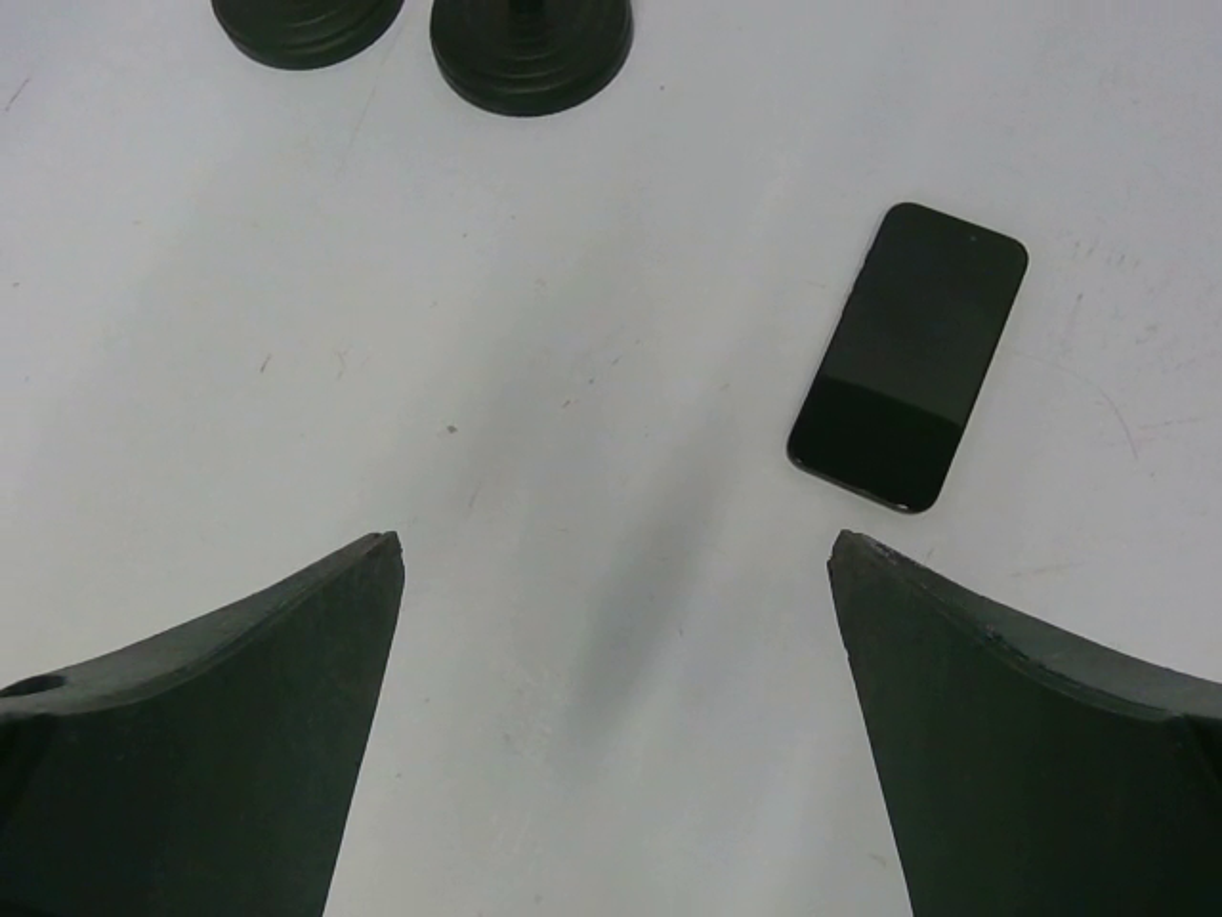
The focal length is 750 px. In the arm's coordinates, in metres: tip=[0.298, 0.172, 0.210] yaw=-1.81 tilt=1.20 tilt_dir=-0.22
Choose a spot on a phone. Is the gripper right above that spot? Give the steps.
Phone: at (884, 415)
Where the gripper would land: (648, 633)
Gap right in the picture: about 0.111 m
Gap up in the picture: about 0.096 m
Picture right, in the arm's axes = (cos(yaw), sin(yaw)) = (cos(-1.81), sin(-1.81)) = (-0.237, -0.972)
Picture up, in the arm's axes = (-sin(yaw), cos(yaw)) = (0.972, -0.237)
Move = gap right * picture right + gap up * picture up = 0.111 * (-0.237, -0.972) + 0.096 * (0.972, -0.237) = (0.067, -0.131) m
New position = tip + move = (0.298, 0.172) + (0.067, -0.131) = (0.365, 0.041) m
Distance to move = sqrt(0.067^2 + (-0.131)^2) = 0.147 m
Lined up (within 0.02 m)? 0.147 >= 0.02, so no
